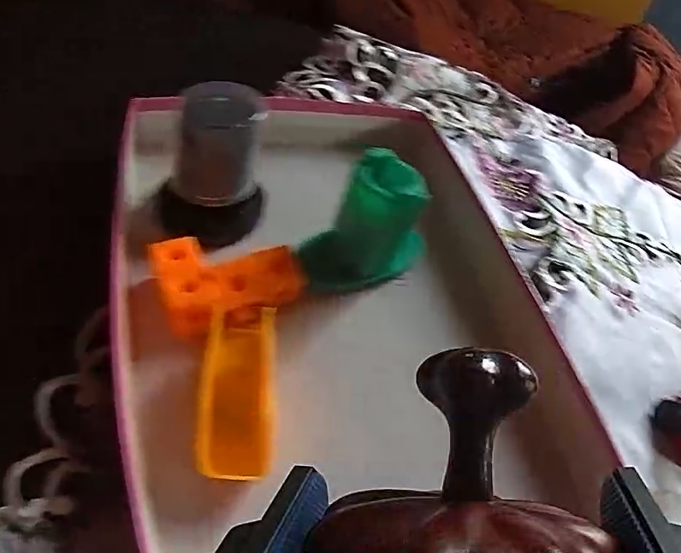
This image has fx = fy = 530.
Which would the camera see as farther away: the spot at <493, 182> or the spot at <94, 427>?
[A] the spot at <493, 182>
[B] the spot at <94, 427>
-> A
Let me know the depth of the spot at <634, 361>.
[A] 16.4 centimeters
[B] 28.4 centimeters
[C] 9.5 centimeters
-> B
Is the spot at <454, 542> nearer to the point the photo was taken from than the spot at <453, 213>?
[A] No
[B] Yes
-> B
What is the direct line distance between the spot at <454, 542> and the spot at <493, 182>?
[A] 47.4 centimeters
[B] 22.8 centimeters
[C] 32.9 centimeters
-> C
